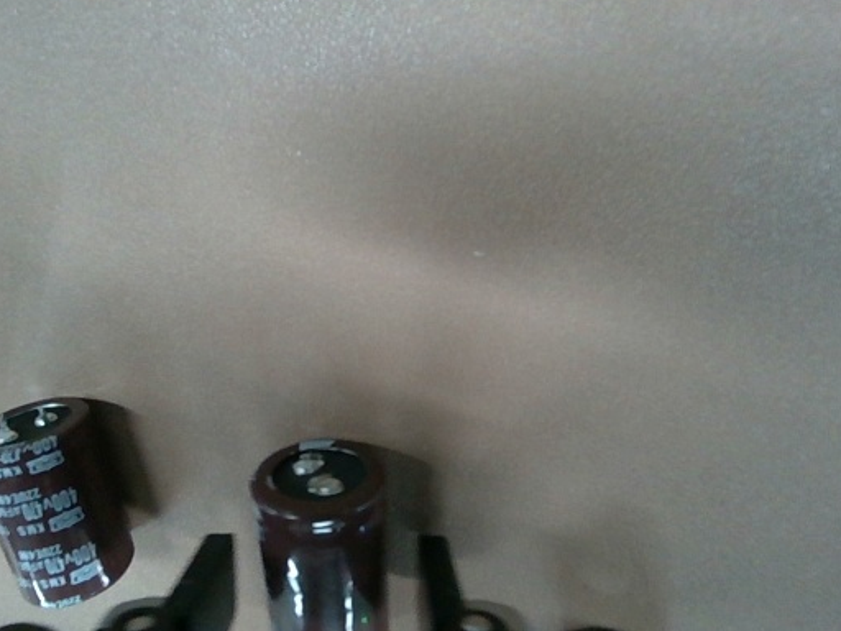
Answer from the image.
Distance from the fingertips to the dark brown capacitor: 3 centimeters.
